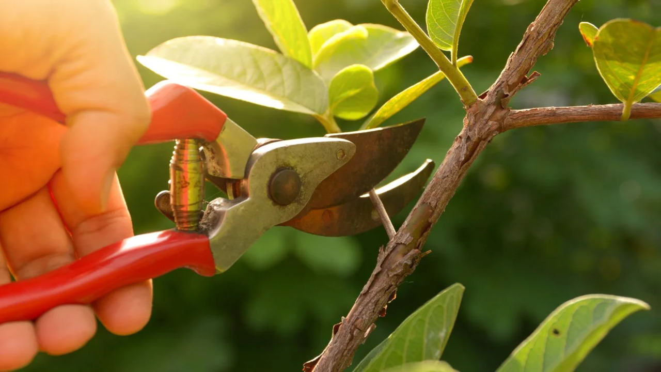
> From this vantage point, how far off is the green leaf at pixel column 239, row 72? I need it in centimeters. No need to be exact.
31 centimeters
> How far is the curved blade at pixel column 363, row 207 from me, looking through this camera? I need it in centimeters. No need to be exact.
34 centimeters
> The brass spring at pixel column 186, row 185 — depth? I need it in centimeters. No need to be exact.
30 centimeters
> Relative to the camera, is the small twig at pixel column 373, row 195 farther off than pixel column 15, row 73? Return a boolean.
true
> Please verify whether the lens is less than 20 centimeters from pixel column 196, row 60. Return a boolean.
false
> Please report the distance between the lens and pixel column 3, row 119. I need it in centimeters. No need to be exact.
32 centimeters
